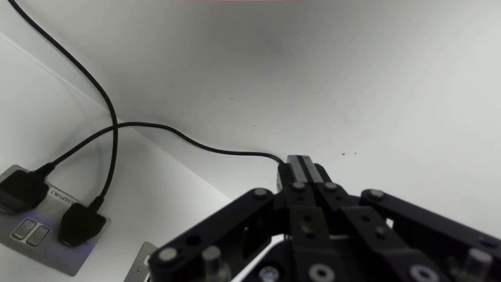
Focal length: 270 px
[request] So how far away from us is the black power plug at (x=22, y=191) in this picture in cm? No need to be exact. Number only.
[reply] 33
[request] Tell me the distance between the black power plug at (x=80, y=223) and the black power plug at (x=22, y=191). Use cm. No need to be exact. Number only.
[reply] 8
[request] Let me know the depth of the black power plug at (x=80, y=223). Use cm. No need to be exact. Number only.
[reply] 35
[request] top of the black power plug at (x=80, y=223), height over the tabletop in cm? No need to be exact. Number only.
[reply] 21
